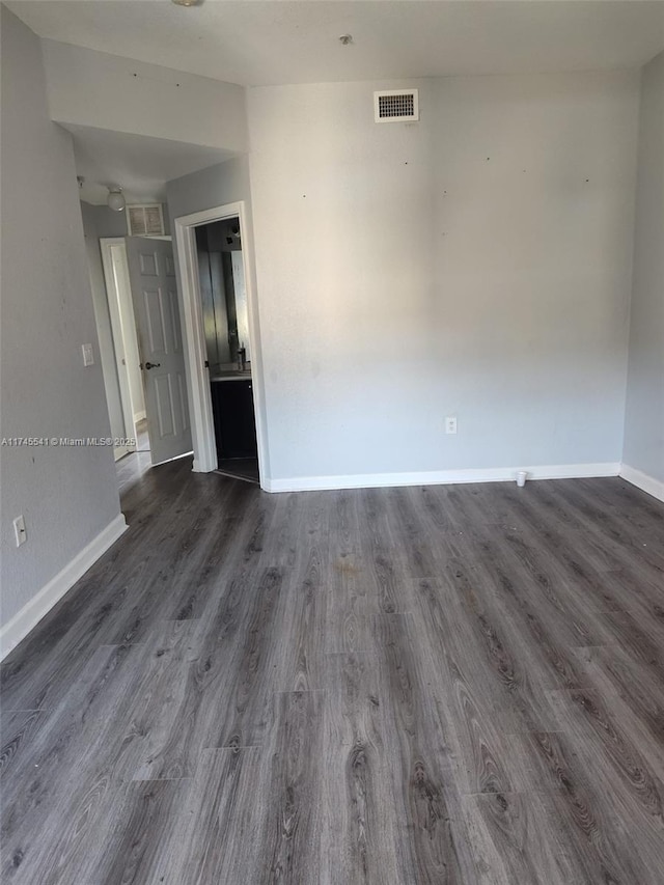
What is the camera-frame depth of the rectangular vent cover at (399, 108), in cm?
335.2
